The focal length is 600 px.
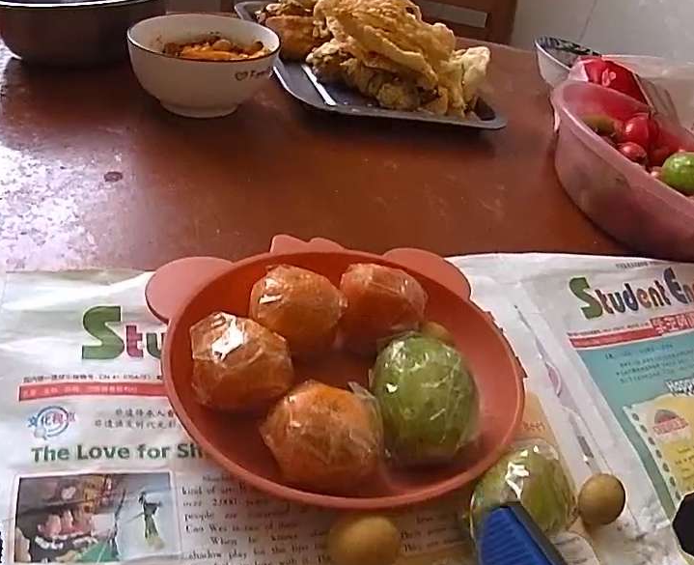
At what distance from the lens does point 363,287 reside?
26.2 cm

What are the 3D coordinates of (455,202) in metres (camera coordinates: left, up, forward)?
(-0.078, 0.058, 0.420)

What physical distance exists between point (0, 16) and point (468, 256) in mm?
418

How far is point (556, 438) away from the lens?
0.277 meters

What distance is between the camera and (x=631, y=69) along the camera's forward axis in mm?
528

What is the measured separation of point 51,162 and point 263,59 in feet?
0.533

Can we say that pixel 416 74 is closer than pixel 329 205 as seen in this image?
No

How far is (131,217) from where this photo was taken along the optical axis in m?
0.324

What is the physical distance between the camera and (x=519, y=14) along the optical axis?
1.253 m

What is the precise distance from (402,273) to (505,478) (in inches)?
4.16

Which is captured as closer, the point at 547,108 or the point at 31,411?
the point at 31,411

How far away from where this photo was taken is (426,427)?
221 mm

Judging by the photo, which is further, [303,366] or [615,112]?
[615,112]

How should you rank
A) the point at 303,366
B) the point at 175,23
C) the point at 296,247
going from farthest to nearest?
the point at 175,23, the point at 296,247, the point at 303,366

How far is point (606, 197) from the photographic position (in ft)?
1.413

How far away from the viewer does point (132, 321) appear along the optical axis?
0.261 metres

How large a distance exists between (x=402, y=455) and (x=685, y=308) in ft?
0.941

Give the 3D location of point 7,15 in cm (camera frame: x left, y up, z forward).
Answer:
(26.7, 23.2, 40.1)

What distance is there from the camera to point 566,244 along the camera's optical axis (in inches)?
16.53

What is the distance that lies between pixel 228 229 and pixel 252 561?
0.195 m

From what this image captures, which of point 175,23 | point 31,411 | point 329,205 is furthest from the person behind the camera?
point 175,23

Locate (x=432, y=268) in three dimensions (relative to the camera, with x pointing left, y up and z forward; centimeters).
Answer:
(-4.5, 0.7, 30.7)

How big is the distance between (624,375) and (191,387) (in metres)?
0.250
